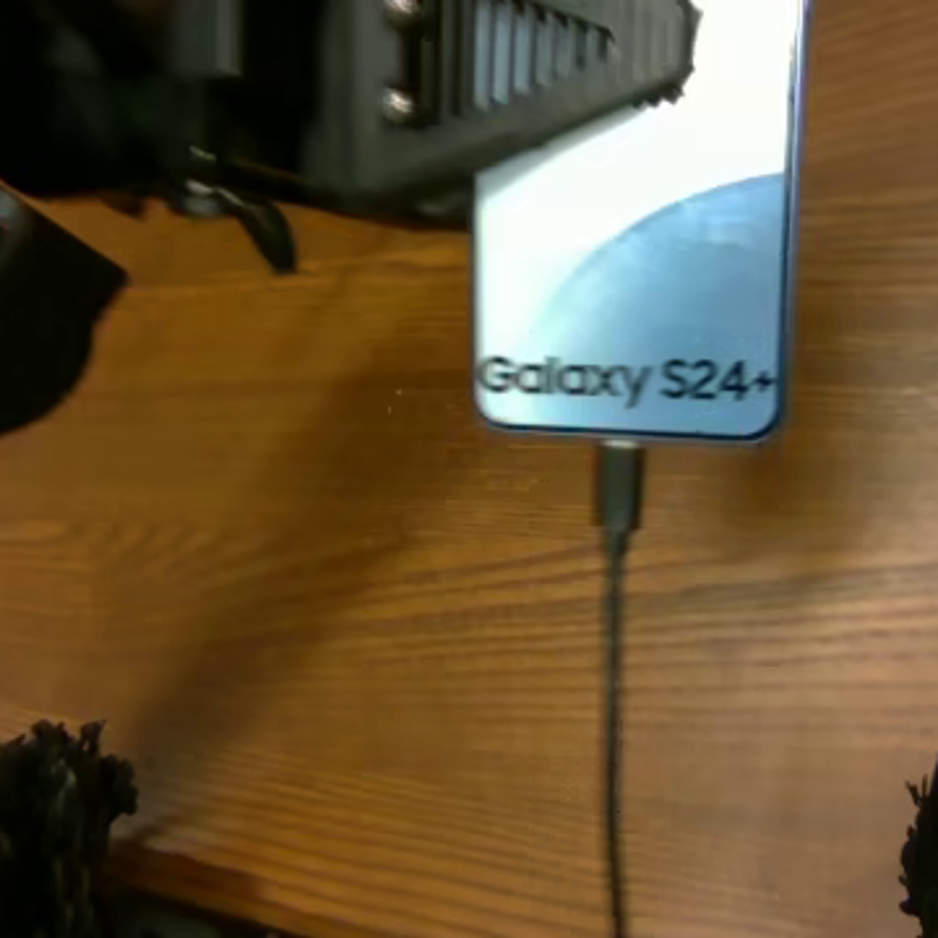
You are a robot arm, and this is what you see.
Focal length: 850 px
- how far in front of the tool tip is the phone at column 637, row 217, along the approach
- 11.8 cm.
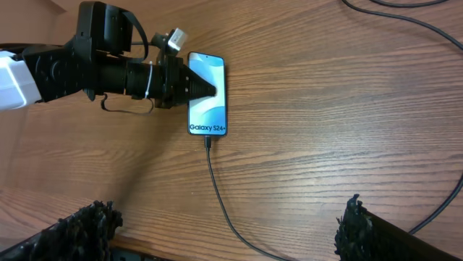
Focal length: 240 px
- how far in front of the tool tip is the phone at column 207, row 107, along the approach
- 34.5 cm.
